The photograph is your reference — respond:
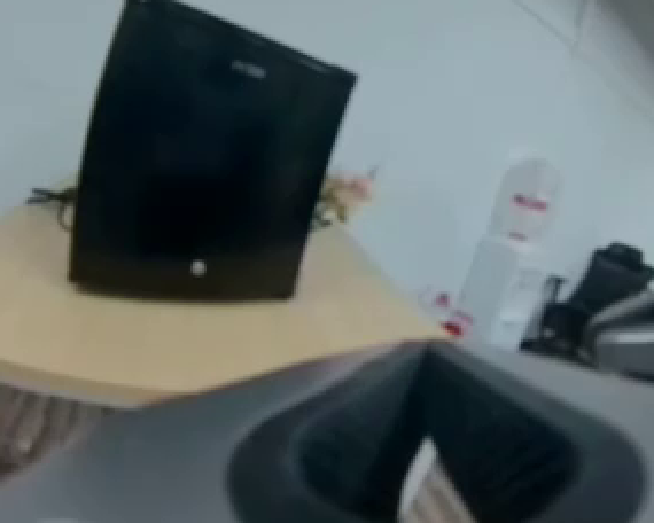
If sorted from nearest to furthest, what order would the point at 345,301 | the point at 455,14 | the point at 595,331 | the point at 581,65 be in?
the point at 595,331 → the point at 345,301 → the point at 455,14 → the point at 581,65

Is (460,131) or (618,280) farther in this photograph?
(618,280)

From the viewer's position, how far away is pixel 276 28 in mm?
1144

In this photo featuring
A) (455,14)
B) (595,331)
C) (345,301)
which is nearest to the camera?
(595,331)

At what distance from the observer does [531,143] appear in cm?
169.7

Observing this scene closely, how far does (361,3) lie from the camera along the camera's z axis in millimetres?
1170

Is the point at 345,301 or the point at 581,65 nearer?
the point at 345,301

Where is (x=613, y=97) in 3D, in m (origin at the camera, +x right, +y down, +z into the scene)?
(2.124, -1.155, 1.787)

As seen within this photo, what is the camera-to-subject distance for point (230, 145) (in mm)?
553

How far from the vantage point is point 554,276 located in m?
2.167

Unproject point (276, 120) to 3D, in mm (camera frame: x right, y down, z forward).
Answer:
(-94, -235, 566)

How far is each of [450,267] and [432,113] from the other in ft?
2.797

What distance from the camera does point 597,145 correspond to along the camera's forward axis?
6.237 ft

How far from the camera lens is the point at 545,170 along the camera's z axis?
1.537 metres

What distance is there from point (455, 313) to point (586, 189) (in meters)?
1.591

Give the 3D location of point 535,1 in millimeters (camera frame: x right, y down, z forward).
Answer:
(1142, -1466, 1340)

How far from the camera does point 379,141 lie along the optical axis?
4.716 ft

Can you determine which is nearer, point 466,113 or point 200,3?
point 200,3

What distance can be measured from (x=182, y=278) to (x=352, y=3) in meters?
1.243

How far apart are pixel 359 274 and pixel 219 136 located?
59.6cm

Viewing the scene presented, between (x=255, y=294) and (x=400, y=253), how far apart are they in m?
1.109

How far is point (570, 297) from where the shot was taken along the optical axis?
2.364m

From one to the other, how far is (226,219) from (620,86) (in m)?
2.918
